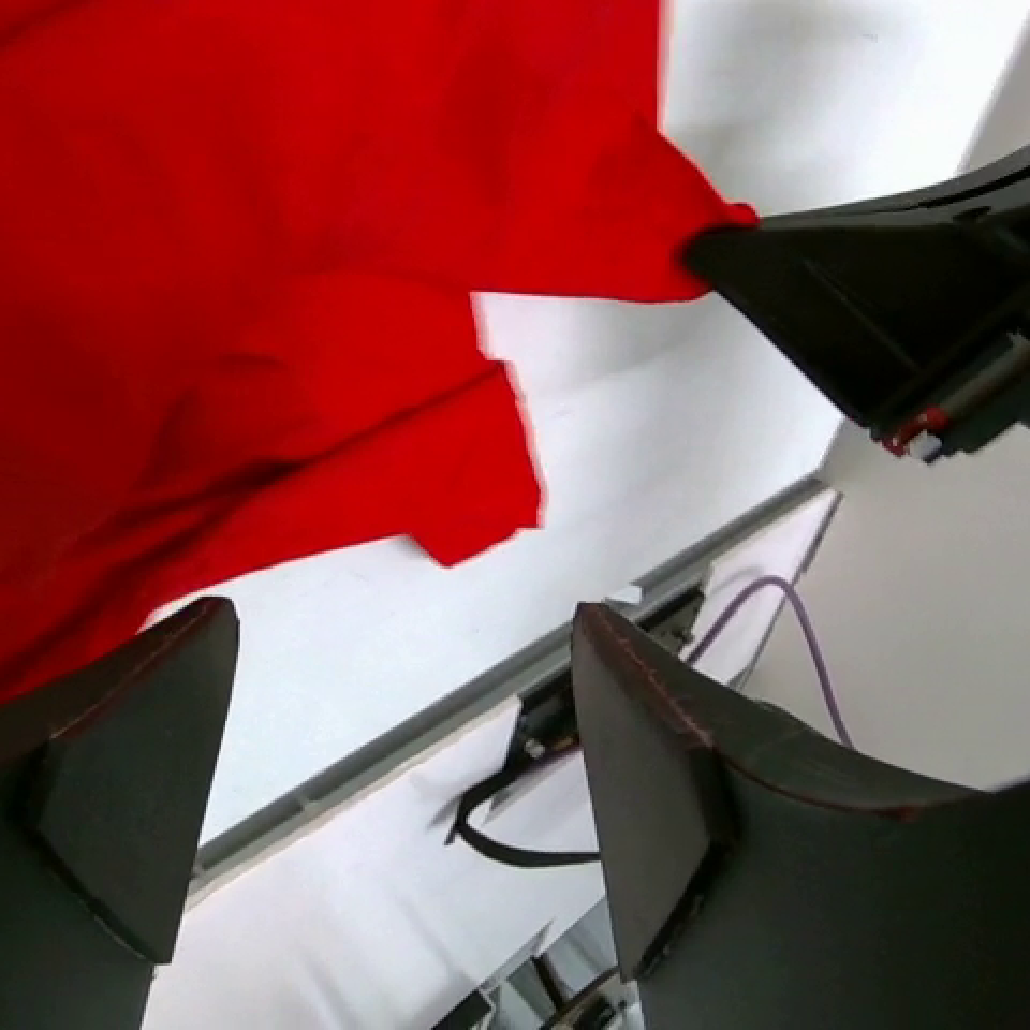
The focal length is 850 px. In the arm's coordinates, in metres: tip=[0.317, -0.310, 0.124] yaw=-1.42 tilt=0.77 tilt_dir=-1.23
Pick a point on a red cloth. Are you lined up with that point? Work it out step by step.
Red cloth: pixel (119, 269)
Spot straight below the gripper: (111, 373)
Offset right in the image ≈ -0.007 m
Offset up in the image ≈ 0.046 m
Image right, in the arm's axes = (cos(yaw), sin(yaw)) = (cos(-1.42), sin(-1.42)) = (0.150, -0.989)
Image up, in the arm's axes = (-sin(yaw), cos(yaw)) = (0.989, 0.150)
Move = offset right × image right + offset up × image up = -0.007 × (0.150, -0.989) + 0.046 × (0.989, 0.150) = (0.044, 0.014) m
New position = tip + move = (0.317, -0.310) + (0.044, 0.014) = (0.361, -0.296) m
Length of the move = √(0.044² + 0.014²) = 0.046 m
Lined up (within 0.02 m)? 0.046 ≥ 0.02, so no
